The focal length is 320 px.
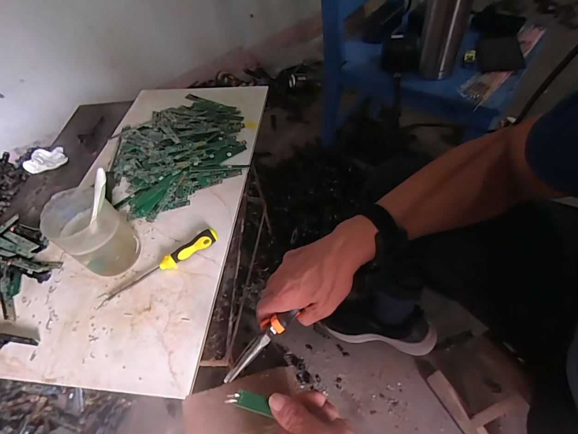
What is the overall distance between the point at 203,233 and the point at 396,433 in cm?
57.4

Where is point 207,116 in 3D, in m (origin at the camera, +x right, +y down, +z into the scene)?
(-0.151, -0.187, 0.592)

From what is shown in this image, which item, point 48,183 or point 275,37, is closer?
point 48,183

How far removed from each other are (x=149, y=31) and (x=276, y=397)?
4.093 ft

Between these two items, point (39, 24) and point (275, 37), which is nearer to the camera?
point (39, 24)

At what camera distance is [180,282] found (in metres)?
0.424

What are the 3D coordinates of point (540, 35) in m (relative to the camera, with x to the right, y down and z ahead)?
(0.501, -0.362, 0.637)

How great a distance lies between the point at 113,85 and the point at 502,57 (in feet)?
3.963

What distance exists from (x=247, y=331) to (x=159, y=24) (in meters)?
1.064

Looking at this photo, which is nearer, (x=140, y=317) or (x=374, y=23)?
(x=140, y=317)

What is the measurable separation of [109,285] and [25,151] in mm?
1024

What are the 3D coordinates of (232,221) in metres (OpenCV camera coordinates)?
(-0.085, 0.007, 0.479)

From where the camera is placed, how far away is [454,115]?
63.5 cm

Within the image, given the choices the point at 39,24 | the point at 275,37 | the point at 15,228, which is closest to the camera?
the point at 15,228

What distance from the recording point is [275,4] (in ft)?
3.639

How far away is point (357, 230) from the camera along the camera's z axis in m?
0.342

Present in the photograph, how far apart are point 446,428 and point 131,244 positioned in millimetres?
687

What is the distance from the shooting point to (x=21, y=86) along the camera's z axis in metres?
1.015

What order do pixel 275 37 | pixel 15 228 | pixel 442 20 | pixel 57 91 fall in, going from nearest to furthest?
pixel 15 228 → pixel 442 20 → pixel 57 91 → pixel 275 37

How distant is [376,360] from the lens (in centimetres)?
73.9

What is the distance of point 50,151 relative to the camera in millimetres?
610

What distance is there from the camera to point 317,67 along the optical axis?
1225 mm

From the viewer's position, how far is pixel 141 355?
0.369 metres
